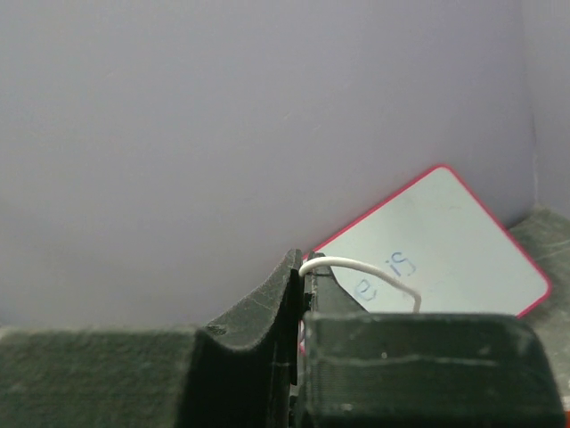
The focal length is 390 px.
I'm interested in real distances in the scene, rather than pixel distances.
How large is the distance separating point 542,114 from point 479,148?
13.4cm

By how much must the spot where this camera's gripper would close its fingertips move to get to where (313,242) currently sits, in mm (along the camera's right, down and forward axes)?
(46, 37, 585)

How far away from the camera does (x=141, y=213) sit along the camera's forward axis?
0.625m

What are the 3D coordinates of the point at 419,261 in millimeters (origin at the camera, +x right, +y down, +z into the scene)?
(240, 86, 673)

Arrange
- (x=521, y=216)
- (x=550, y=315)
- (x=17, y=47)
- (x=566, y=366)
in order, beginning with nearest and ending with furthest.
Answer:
(x=17, y=47)
(x=566, y=366)
(x=550, y=315)
(x=521, y=216)

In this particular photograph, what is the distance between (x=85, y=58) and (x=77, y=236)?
0.260m

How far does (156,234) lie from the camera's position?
646 mm

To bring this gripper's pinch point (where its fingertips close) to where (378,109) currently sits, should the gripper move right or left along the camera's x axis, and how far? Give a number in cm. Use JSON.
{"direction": "right", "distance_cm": 15.1}

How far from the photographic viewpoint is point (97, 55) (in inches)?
20.56

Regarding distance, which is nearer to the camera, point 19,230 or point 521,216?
point 19,230

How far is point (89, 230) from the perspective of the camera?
0.616 m

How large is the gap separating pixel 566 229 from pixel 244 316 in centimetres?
89.1

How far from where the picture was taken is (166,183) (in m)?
0.614

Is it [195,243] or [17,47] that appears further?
[195,243]

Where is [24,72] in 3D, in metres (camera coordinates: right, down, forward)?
(-0.324, -0.177, 0.512)

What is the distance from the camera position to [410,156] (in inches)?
27.78

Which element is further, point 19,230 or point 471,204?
point 471,204

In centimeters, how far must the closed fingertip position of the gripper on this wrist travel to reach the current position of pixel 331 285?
4.7

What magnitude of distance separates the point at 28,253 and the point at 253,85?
418mm

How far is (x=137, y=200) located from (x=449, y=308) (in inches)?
21.23

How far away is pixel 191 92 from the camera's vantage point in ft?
1.860

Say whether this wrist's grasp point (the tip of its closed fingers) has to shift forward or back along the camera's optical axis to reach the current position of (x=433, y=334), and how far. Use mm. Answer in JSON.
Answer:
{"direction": "back", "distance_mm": 118}

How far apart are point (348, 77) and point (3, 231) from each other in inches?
21.98

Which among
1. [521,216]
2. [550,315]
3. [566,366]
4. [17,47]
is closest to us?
[17,47]

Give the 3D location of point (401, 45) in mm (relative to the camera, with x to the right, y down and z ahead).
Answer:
(189, -275, 610)

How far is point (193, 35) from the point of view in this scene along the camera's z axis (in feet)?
1.759

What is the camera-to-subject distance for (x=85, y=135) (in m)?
0.559
